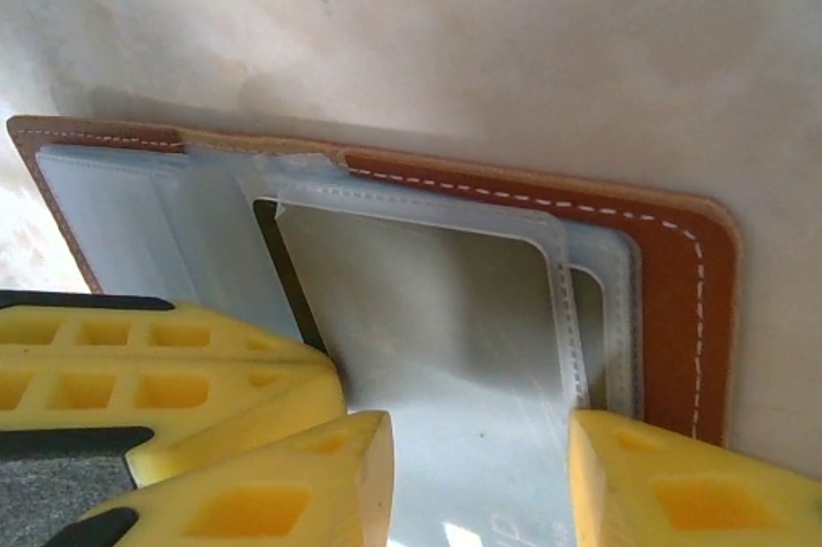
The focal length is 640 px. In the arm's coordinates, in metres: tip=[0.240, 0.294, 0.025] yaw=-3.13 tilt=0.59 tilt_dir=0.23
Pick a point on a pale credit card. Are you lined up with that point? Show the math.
Pale credit card: pixel (444, 339)
Going straight down, the gripper lands at: (505, 410)
Error right in the picture ≈ -0.011 m
Error up in the picture ≈ 0.010 m
Picture right, in the arm's axes = (cos(yaw), sin(yaw)) = (cos(-3.13), sin(-3.13)) = (-1.000, -0.012)
Picture up, in the arm's axes = (-sin(yaw), cos(yaw)) = (0.012, -1.000)
Move = error right × picture right + error up × picture up = -0.011 × (-1.000, -0.012) + 0.010 × (0.012, -1.000) = (0.011, -0.010) m
Target = tip + move = (0.240, 0.294) + (0.011, -0.010) = (0.251, 0.284) m
Length of the move = √(0.011² + (-0.010)²) = 0.015 m
Lined up (within 0.02 m)? 0.015 < 0.02, so yes
